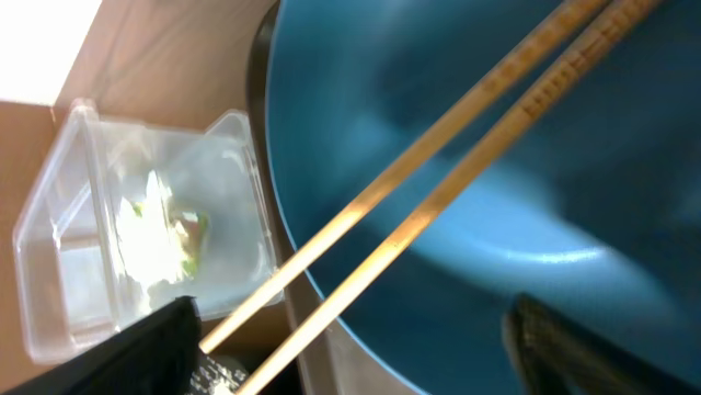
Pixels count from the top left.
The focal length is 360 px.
Along the approach direction, how far must the gripper still advance to reach the large dark-blue round plate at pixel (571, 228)? Answer in a sentence. -> Ignoring sideways offset, the large dark-blue round plate is ahead of the fingertips along the approach axis by 4.4 cm.
Forward distance along the gripper's pointing direction, fingertips to the wooden chopstick at pixel (567, 15)? Answer in a sentence. -> To be level with the wooden chopstick at pixel (567, 15), the gripper must still advance 5.7 cm.
Which direction and how far sideways to align the fingertips with the large dark-blue round plate? Answer in a sentence. -> To be in line with the large dark-blue round plate, the fingertips should slide 8.4 cm right.
